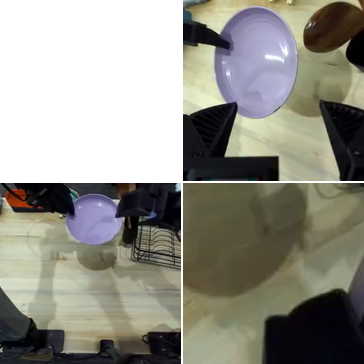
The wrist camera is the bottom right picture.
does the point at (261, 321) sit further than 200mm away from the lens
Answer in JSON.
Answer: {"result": true}
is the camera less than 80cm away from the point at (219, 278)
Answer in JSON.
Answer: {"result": true}
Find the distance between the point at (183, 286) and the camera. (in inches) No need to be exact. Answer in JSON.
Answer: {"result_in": 15}
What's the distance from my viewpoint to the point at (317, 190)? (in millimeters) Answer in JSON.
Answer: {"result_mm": 477}
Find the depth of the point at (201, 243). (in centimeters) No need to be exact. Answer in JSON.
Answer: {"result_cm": 39}
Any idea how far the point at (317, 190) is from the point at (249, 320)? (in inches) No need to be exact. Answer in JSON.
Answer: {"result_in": 6}
